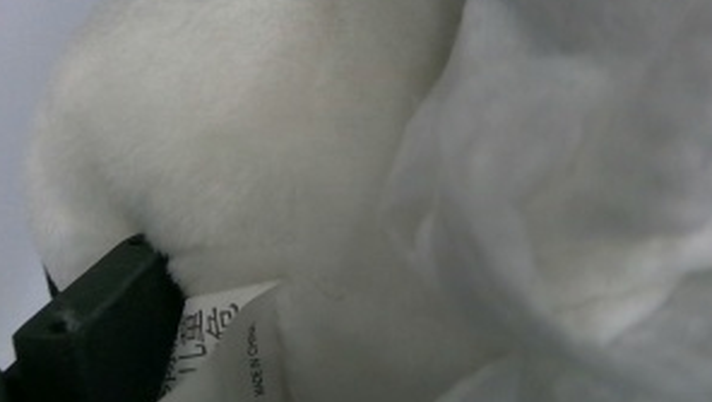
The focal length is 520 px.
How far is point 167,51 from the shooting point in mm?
76

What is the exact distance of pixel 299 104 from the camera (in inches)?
2.94

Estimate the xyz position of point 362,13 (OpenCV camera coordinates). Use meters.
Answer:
(0.001, -0.027, 0.076)

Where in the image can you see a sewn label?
(224, 347)

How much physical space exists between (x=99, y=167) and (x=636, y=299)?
75 mm

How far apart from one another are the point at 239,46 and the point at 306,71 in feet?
0.033

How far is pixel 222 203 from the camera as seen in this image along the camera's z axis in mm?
74

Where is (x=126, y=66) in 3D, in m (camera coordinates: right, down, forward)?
(-0.033, -0.020, 0.077)

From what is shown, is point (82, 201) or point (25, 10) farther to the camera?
point (25, 10)

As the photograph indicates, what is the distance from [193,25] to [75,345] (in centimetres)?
4.6

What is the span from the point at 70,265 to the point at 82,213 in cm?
1.1

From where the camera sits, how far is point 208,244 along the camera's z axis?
75 millimetres

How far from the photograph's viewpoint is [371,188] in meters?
0.072

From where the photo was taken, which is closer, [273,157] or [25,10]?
[273,157]

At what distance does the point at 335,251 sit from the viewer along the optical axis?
0.072 metres

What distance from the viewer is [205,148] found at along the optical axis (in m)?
0.074

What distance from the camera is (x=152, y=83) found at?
7.6cm
